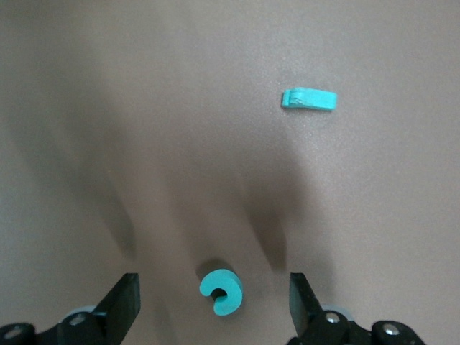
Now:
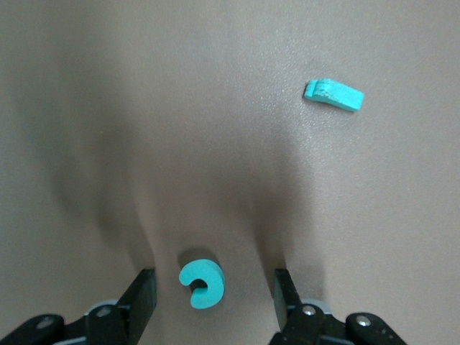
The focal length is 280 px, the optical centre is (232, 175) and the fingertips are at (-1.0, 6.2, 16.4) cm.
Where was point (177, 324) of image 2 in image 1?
[204, 333]
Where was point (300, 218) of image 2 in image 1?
[302, 215]
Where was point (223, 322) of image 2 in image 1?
[249, 324]
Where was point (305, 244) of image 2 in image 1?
[311, 240]
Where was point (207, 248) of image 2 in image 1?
[220, 258]
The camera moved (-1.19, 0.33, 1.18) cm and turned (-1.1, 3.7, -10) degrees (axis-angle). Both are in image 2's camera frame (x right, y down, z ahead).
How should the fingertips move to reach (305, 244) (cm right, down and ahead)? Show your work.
Match in image 1: (311, 240)
Lens distortion: small
With the camera's turn undone = (311, 240) rotated by (1.1, -3.7, 10) degrees = (280, 244)
Parallax in x = 280 - 305 = -25 px
Pixels from centre = 280 - 232 = 48 px
Depth = (focal length * move right - pixels from centre * move ahead) / parallax = (280 * (-1.19) - 48 * 1.18) / (-25) = (-333.2 - 56.64) / (-25) = -389.84 / (-25) = 15.6 cm
Right of the camera = (x - centre x) * depth / focal length = (305 - 232) * 15.6 / 280 = 4.1 cm
Down from the camera = (y - centre y) * depth / focal length = (244 - 175) * 15.6 / 280 = 3.8 cm
Offset = (right, down, depth) - fingertips = (4.1, 3.8, 15.6) - (-1.0, 6.2, 16.4) = (5.1, -2.4, -0.8) cm
If I closed now, would that point be between the fingertips? no
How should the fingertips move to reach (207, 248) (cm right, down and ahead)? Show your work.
Match in image 1: (220, 258)
Lens distortion: small
With the camera's turn undone = (220, 258) rotated by (1.1, -3.7, 10) degrees = (188, 248)
Parallax in x = 188 - 207 = -19 px
Pixels from centre = 188 - 232 = -44 px
Depth = (focal length * move right - pixels from centre * move ahead) / parallax = (280 * (-1.19) - (-44) * 1.18) / (-19) = (-333.2 - (-51.92)) / (-19) = -281.28 / (-19) = 14.8 cm
Right of the camera = (x - centre x) * depth / focal length = (207 - 232) * 14.8 / 280 = -1.3 cm
Down from the camera = (y - centre y) * depth / focal length = (248 - 175) * 14.8 / 280 = 3.9 cm
Offset = (right, down, depth) - fingertips = (-1.3, 3.9, 14.8) - (-1.0, 6.2, 16.4) = (-0.3, -2.3, -1.6) cm
If I closed now, would that point be between the fingertips? no
